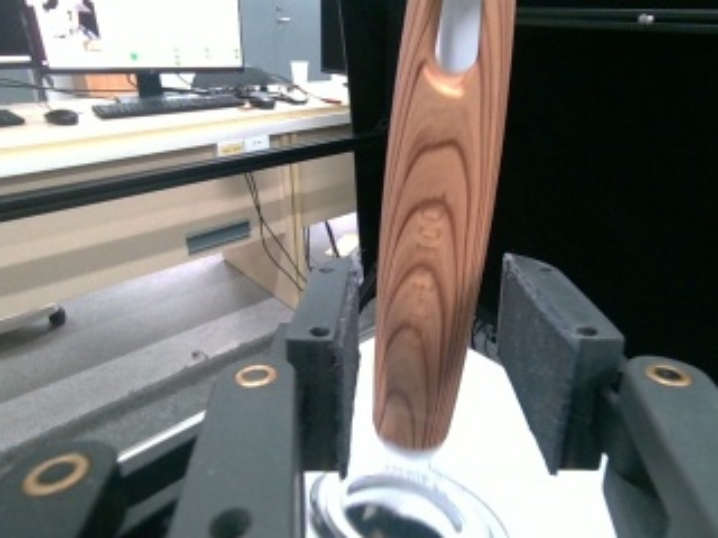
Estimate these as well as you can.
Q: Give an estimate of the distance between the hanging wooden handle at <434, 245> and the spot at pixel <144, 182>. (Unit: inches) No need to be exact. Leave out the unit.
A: 42
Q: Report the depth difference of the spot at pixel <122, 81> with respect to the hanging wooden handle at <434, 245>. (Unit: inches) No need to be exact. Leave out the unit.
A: 64
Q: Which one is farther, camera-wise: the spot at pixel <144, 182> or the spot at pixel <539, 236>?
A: spot at pixel <539, 236>
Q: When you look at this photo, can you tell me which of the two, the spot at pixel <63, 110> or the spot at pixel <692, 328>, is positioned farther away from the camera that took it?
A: spot at pixel <63, 110>
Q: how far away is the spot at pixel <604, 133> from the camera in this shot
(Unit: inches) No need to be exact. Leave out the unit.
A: 40
